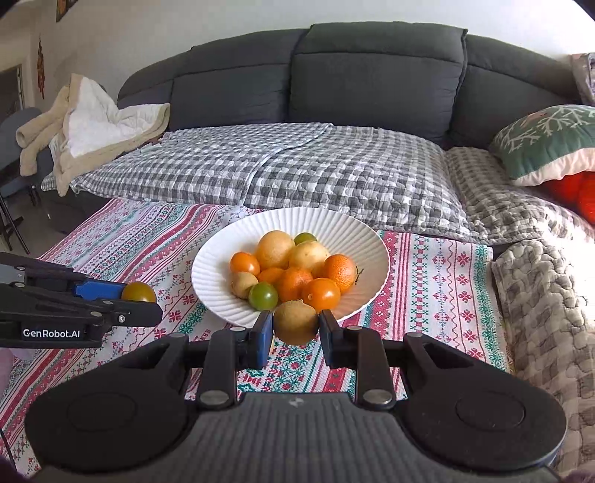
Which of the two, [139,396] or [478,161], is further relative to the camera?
[478,161]

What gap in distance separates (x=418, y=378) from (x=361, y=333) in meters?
0.030

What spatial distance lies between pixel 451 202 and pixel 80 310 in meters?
0.450

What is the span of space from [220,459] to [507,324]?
0.316 metres

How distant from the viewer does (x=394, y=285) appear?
0.292 meters

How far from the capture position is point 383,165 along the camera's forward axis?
0.468 meters

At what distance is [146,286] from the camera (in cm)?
18.8

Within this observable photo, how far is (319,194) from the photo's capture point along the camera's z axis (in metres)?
0.423

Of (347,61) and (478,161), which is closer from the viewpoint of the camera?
(478,161)

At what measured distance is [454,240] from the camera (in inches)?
12.38

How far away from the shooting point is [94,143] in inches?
34.24

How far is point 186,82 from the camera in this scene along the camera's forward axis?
39.17 inches

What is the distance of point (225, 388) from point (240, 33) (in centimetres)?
142.5

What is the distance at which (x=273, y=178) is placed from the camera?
46.3 cm

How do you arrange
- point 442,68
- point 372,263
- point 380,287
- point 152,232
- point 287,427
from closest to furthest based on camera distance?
point 287,427, point 380,287, point 372,263, point 152,232, point 442,68

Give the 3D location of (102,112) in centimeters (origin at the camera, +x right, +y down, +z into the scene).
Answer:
(-106.0, -77.1, 109.6)

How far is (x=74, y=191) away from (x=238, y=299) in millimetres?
934

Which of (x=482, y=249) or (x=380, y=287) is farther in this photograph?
(x=482, y=249)

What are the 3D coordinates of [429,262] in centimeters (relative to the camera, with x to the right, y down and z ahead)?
(16.6, 1.2, 31.4)

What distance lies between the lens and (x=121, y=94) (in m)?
1.203

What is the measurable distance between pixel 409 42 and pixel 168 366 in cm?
96.0

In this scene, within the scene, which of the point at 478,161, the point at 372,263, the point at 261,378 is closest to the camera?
the point at 261,378

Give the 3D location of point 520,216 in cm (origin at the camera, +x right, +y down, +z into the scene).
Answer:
(31.0, -4.9, 28.5)
